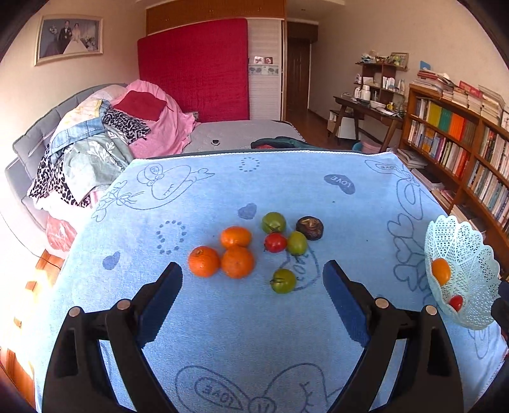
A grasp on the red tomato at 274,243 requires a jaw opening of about 3.0 cm.
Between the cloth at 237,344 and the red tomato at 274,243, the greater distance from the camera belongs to the red tomato.
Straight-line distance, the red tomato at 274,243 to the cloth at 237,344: 13.6 cm.
